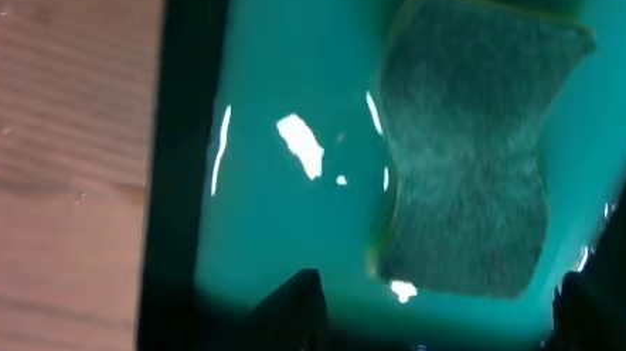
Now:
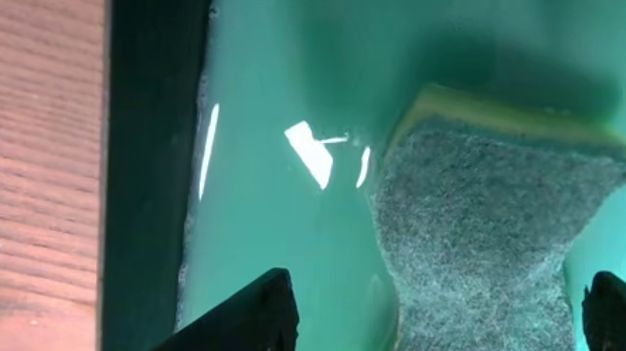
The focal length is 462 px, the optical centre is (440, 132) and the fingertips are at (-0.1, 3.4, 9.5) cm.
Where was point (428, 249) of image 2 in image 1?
[422, 114]
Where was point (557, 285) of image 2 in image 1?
[532, 159]
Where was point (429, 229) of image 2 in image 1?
[424, 94]
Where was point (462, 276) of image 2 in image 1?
[451, 136]
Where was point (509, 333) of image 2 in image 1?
[491, 195]
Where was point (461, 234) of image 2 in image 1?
[449, 96]
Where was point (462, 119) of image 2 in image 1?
out of view
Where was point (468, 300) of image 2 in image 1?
[456, 162]
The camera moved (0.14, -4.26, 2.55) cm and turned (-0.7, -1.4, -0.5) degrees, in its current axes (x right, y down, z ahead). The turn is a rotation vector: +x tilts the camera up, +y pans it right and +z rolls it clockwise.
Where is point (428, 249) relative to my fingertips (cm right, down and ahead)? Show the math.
Match in image 1: (422, 114)
Lens distortion: small
With the camera's turn undone = (422, 114) rotated by (0.7, 1.4, 0.5) degrees = (433, 108)
Parallax in y = 108 - 249 = -141 px
Pixels from centre = 108 - 132 = -24 px
Depth = (focal length · move down - pixels from centre · move ahead) / parallax = (462 · (-4.26) - (-24) · 2.55) / (-141) = (-1968.12 - (-61.2)) / (-141) = -1906.92 / (-141) = 13.5 cm
Right of the camera = (x - centre x) · depth / focal length = (428 - 440) · 13.5 / 462 = -0.4 cm
Down from the camera = (y - centre y) · depth / focal length = (249 - 132) · 13.5 / 462 = 3.4 cm
Offset = (right, down, depth) - fingertips = (-0.4, 3.4, 13.5) - (-0.1, 3.4, 9.5) = (-0.3, 0.0, 4.0) cm
Would the fingertips close on that exact spot? no
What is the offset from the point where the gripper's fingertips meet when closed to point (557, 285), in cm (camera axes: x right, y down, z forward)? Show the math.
Match in image 1: (532, 159)
Lens distortion: small
With the camera's turn undone = (532, 159) rotated by (0.7, 1.4, 0.5) degrees = (544, 154)
Parallax in y = 154 - 285 = -131 px
Pixels from centre = 154 - 132 = 22 px
Depth = (focal length · move down - pixels from centre · move ahead) / parallax = (462 · (-4.26) - 22 · 2.55) / (-131) = (-1968.12 - 56.1) / (-131) = -2024.22 / (-131) = 15.5 cm
Right of the camera = (x - centre x) · depth / focal length = (557 - 440) · 15.5 / 462 = 3.9 cm
Down from the camera = (y - centre y) · depth / focal length = (285 - 132) · 15.5 / 462 = 5.1 cm
Offset = (right, down, depth) - fingertips = (3.9, 5.1, 15.5) - (-0.1, 3.4, 9.5) = (4.0, 1.7, 6.0) cm
Would the fingertips close on that exact spot? no
